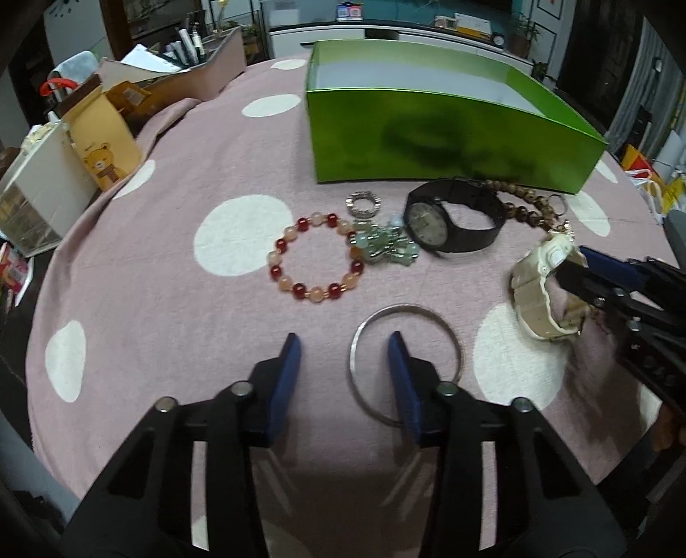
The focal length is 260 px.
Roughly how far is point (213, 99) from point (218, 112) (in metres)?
0.071

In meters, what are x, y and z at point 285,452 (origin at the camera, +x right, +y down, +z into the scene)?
(-0.027, 0.084, 0.100)

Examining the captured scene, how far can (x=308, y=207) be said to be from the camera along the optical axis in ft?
0.573

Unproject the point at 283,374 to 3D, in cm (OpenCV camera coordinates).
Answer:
(-2.2, 3.8, 9.1)

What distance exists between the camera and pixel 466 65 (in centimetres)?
24.2

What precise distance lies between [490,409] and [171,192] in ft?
0.869

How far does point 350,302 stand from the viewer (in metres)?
0.139

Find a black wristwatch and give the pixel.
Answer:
[454, 221]

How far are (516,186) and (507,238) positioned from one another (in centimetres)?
6.3

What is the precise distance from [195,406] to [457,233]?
14.5 cm

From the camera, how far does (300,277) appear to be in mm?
148

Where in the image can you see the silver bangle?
[447, 329]

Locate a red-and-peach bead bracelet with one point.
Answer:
(315, 257)

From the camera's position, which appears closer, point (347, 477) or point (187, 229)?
point (347, 477)

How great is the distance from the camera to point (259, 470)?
0.094m

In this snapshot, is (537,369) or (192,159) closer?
(537,369)

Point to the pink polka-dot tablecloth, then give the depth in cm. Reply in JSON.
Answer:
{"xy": [171, 274], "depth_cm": 15.0}

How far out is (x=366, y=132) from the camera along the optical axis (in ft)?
0.491

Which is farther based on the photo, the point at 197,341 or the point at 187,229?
the point at 187,229

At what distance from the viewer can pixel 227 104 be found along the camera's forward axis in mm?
286

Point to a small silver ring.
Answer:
(365, 205)

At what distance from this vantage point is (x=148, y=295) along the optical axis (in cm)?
14.2
